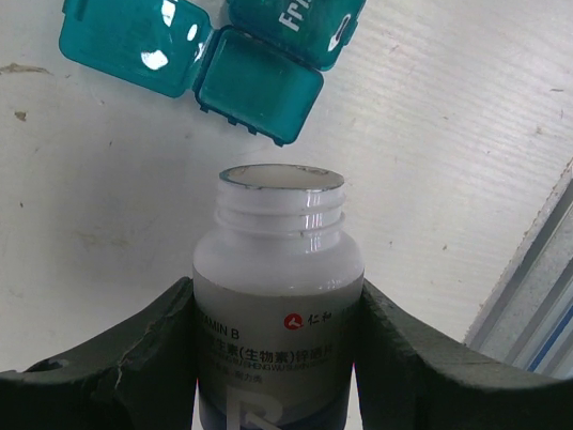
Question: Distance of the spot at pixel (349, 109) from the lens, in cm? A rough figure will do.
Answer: approx. 17 centimeters

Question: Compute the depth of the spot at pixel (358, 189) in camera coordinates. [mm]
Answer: approx. 187 millimeters

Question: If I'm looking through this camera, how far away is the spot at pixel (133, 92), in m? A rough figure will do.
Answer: approx. 0.16 meters

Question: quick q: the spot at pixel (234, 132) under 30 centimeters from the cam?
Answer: yes

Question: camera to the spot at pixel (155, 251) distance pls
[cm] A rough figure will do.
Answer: approx. 18 centimeters

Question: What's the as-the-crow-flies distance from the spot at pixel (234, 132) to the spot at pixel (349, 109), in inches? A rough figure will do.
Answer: approx. 2 inches

